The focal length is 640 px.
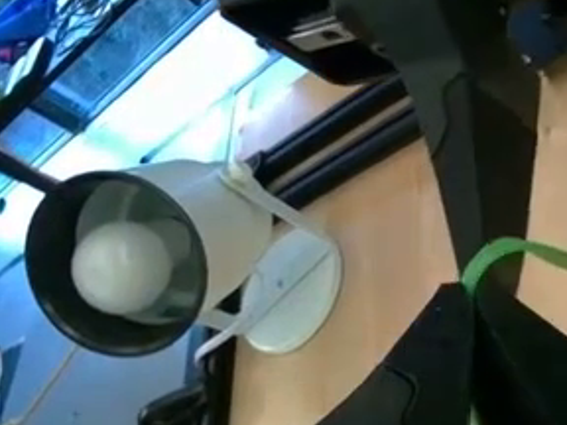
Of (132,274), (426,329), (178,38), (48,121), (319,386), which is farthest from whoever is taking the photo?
(48,121)

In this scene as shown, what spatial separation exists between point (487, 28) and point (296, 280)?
0.365 metres

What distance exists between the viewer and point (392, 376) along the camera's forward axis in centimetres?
7.2

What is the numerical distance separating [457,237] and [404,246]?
0.319 meters

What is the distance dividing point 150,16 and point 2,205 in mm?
2185

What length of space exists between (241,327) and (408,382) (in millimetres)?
452

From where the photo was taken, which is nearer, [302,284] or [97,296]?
[97,296]

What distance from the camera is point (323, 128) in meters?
0.557

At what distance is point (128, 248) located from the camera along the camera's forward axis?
0.394 m

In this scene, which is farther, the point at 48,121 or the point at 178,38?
the point at 48,121

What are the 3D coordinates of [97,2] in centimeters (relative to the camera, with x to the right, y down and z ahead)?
(-50.1, -58.0, 187.3)

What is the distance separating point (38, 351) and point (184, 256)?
318.8 centimetres

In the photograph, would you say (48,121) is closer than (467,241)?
No

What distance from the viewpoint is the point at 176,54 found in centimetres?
363.0

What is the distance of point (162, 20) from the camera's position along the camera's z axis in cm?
345.0

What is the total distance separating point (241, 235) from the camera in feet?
1.434

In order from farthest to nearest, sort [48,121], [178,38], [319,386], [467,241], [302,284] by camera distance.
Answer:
[48,121], [178,38], [302,284], [319,386], [467,241]

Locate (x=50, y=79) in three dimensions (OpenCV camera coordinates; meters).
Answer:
(-0.650, -0.379, 1.959)

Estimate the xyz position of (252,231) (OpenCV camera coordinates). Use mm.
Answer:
(-19, 13, 456)

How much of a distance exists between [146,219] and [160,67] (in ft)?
11.428

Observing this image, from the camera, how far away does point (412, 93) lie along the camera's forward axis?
14.2cm

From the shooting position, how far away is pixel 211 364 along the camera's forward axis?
0.523 m

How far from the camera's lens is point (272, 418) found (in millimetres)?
469
